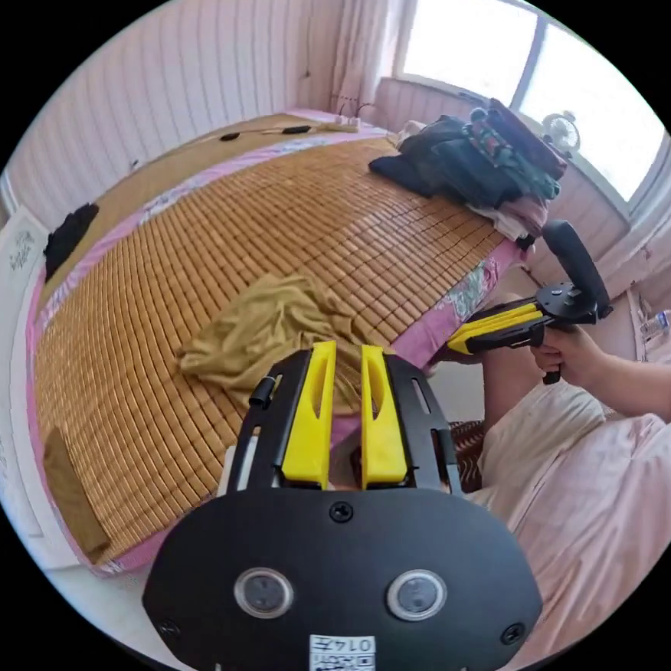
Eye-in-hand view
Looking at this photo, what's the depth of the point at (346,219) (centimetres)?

The depth is 48.2 centimetres.

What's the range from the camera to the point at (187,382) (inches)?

The point at (187,382) sits about 11.9 inches away.

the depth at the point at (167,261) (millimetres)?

About 412 millimetres from the camera.

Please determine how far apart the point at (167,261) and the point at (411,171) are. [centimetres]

Just about 76.0 centimetres.

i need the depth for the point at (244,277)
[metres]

The camera is 0.394 metres from the point at (244,277).

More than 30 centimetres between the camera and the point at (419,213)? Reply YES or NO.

YES.

